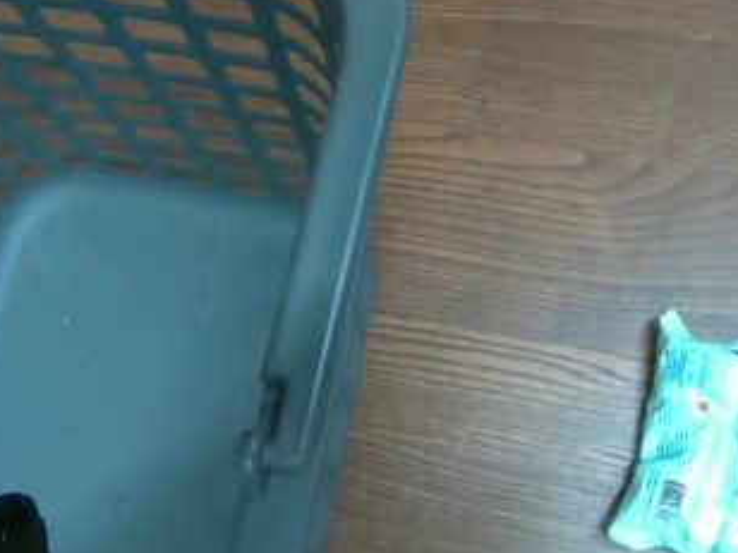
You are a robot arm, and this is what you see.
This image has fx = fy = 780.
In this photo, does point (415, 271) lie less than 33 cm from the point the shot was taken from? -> Nope
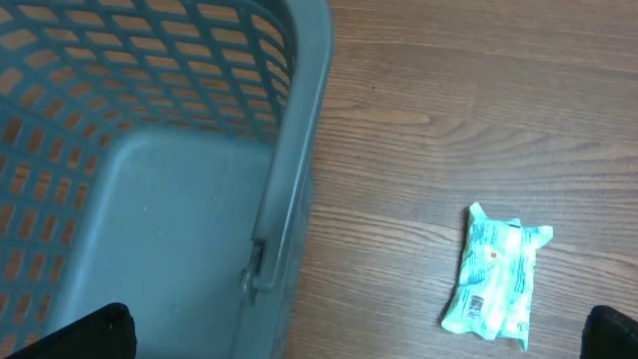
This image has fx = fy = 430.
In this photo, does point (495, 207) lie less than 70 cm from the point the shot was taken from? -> Yep
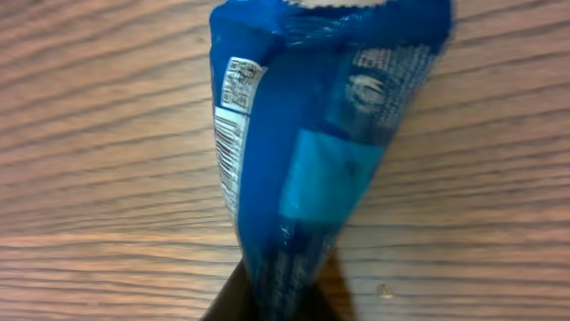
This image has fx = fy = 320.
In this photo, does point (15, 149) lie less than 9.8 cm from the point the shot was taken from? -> Nope
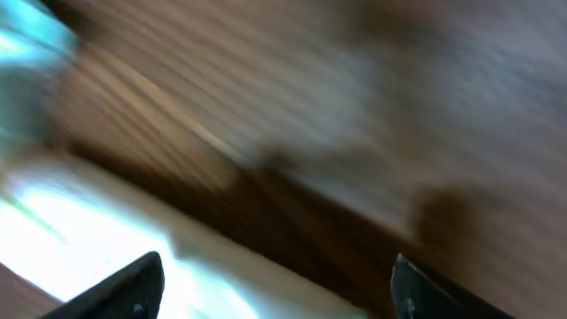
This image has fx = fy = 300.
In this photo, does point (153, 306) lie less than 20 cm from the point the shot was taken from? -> Yep
